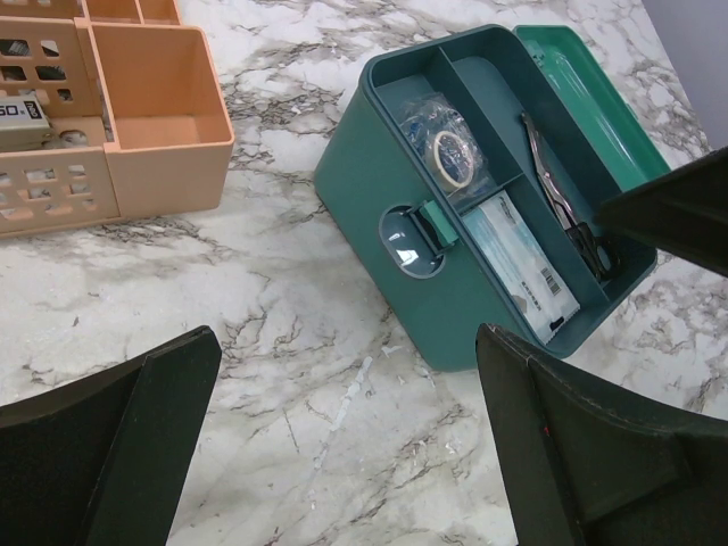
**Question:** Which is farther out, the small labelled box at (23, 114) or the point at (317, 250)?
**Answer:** the point at (317, 250)

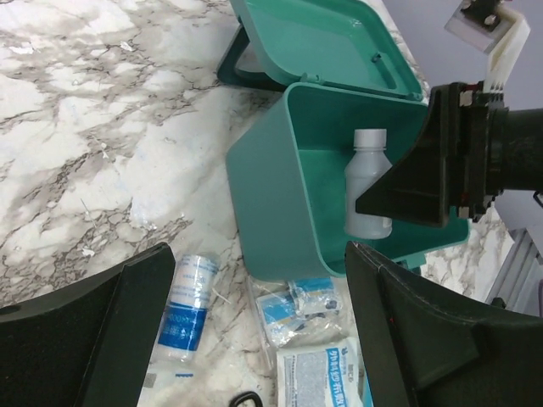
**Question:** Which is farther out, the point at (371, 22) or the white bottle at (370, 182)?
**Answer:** the point at (371, 22)

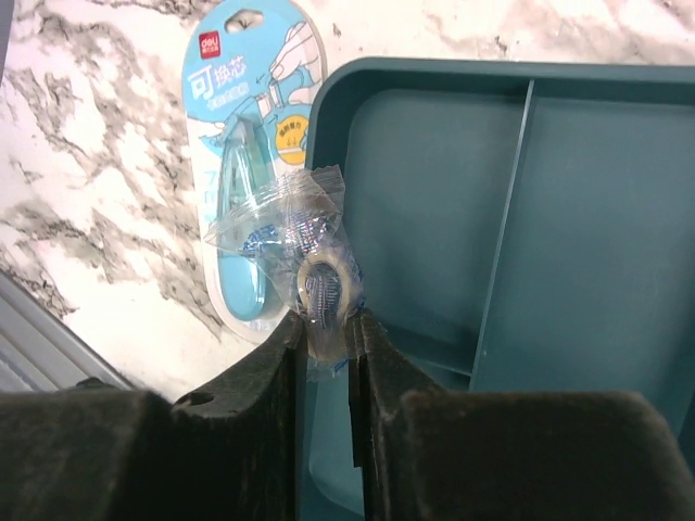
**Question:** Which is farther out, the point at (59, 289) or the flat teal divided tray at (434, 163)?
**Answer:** the point at (59, 289)

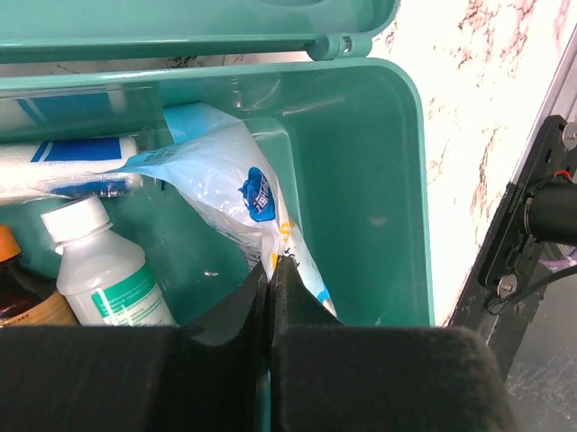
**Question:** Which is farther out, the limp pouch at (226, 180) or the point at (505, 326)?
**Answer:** the point at (505, 326)

